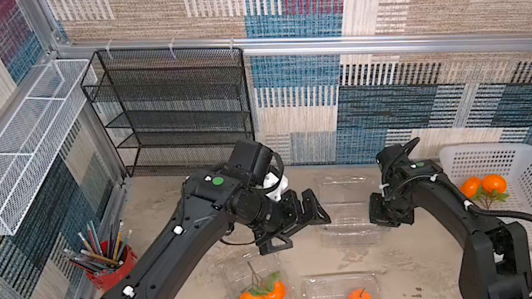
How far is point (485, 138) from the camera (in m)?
1.212
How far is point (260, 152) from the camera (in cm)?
66.5
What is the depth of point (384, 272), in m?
1.013
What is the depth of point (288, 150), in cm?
123.0
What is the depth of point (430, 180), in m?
0.767
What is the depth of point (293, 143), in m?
1.211
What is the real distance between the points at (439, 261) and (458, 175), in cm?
28.2
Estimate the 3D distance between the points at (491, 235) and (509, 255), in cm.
5.6
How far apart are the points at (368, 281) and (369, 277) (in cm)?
1.0
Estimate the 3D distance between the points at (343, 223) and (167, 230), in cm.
62.2
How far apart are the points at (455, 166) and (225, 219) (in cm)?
79.4
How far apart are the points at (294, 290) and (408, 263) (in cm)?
29.4
